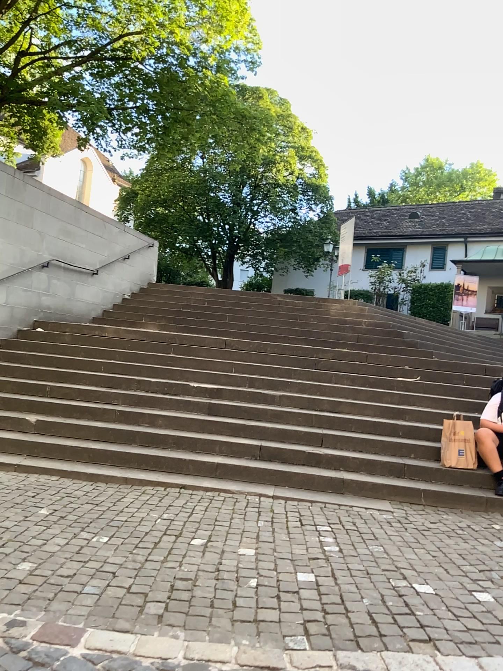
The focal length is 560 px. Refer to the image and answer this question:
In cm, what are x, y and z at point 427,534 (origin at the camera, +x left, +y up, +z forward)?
(-129, -150, 405)

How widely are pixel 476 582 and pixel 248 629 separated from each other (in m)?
1.51

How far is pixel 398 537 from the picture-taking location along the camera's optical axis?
394 cm

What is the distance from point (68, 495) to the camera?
14.3 ft

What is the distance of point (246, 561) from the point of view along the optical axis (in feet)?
11.0

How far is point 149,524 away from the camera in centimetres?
385

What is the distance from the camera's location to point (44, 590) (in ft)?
9.22

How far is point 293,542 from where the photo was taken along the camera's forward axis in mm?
3688

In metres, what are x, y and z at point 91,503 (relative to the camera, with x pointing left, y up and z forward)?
(1.20, -1.32, 4.21)

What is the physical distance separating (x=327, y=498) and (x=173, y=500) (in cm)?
133

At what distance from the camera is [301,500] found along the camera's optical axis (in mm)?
4676

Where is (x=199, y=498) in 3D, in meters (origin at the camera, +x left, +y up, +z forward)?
(0.42, -1.39, 4.57)

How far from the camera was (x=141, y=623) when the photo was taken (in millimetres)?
2562

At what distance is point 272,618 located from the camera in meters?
2.70
